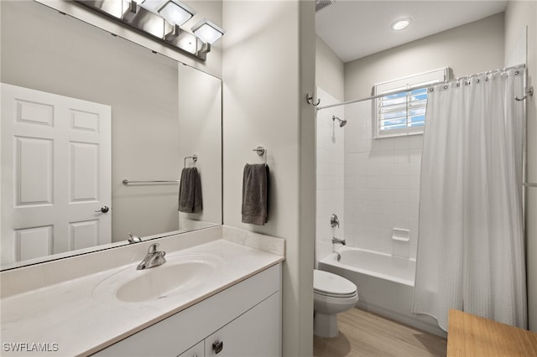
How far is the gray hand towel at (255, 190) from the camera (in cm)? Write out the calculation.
Edge pixels: (257, 163), (254, 224)
True size: about 37.4 cm
Size in the image = sqrt((257 - 254)^2 + (224 - 163)^2) = 61 px
Focal length: about 230 px
Depth = focal length * true size / size in the image = 230 * 37.4 / 61 = 141.0 cm
